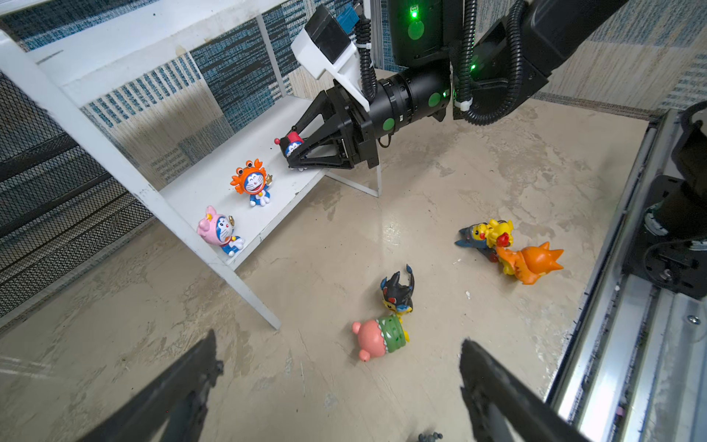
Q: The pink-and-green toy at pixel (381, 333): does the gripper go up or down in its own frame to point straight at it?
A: down
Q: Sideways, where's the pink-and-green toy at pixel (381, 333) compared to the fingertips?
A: right: 5.4 centimetres
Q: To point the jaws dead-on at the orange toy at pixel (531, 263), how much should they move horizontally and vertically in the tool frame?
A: right: 25.7 centimetres; down: 11.4 centimetres
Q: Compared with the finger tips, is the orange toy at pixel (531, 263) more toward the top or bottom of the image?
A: top
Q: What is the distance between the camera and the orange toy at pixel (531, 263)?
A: 32.6 centimetres
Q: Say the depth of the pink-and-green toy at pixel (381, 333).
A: 30.3 centimetres
